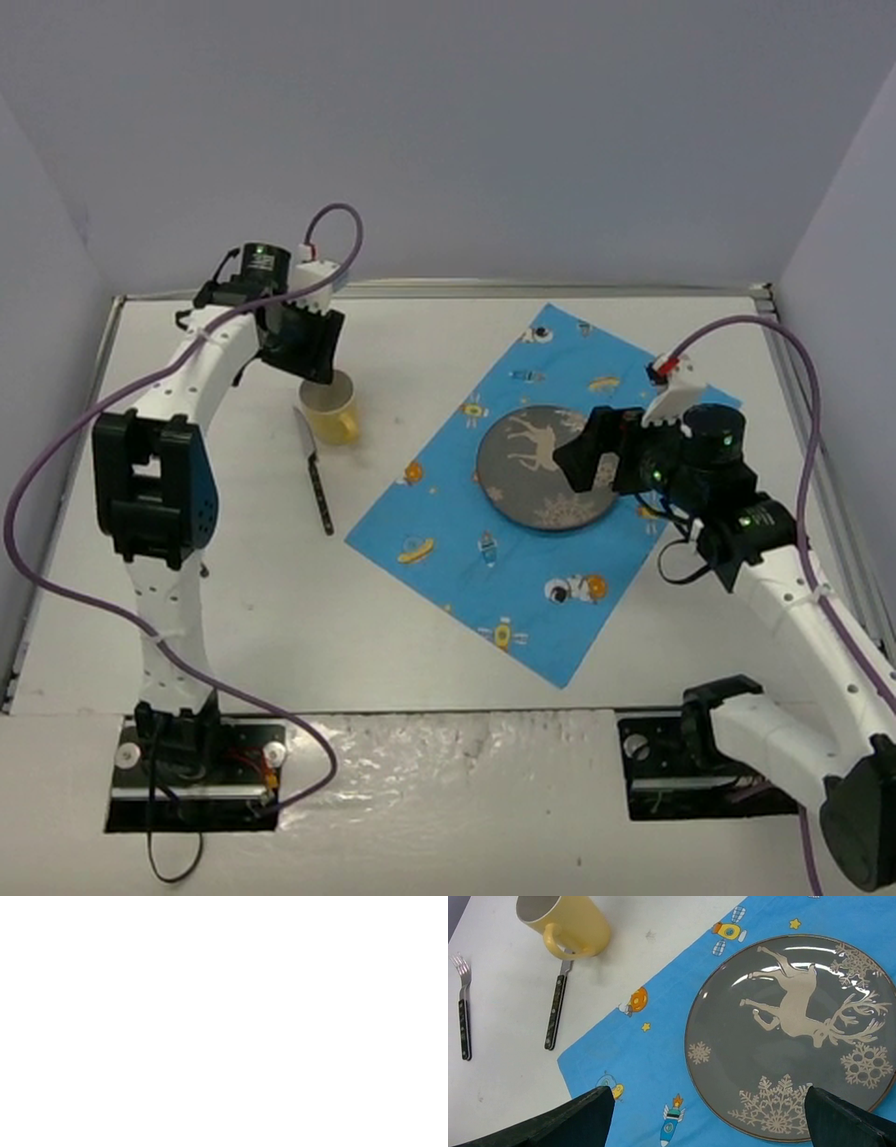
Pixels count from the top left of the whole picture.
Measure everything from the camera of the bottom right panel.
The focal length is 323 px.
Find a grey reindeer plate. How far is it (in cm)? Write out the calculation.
Location: (795, 1037)
Edge pixels: (694, 1082), (895, 988)
Size in pixels = √((895 − 694)² + (1082 − 988)²) = 222 px
Actual size ≈ 21.0 cm
Distance = focal length × actual size ÷ size in pixels = 323 × 21.0 ÷ 222 = 30.6 cm
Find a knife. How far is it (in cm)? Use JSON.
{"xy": [555, 1013], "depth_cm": 46.0}
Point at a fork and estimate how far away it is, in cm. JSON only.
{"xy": [463, 1013], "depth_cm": 53.9}
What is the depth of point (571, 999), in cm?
46.5
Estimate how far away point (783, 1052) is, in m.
0.323
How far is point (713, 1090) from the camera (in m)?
0.330
